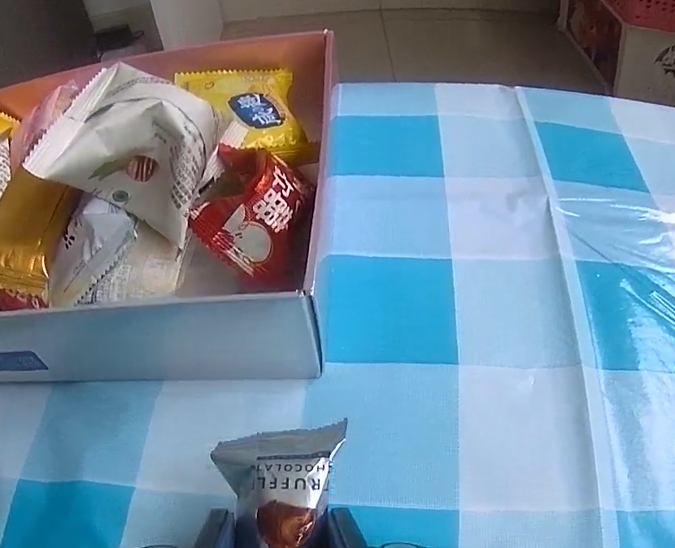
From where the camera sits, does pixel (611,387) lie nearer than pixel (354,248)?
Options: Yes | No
Yes
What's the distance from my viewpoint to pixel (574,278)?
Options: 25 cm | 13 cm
25 cm
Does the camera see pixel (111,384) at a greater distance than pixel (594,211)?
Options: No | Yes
No
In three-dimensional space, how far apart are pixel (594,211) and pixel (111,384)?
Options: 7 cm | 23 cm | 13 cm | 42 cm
23 cm
